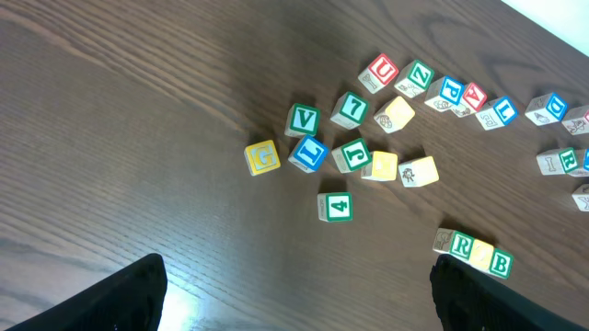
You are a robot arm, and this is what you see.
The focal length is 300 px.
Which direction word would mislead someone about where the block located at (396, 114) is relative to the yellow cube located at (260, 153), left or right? left
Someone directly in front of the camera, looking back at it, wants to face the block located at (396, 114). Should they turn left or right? left
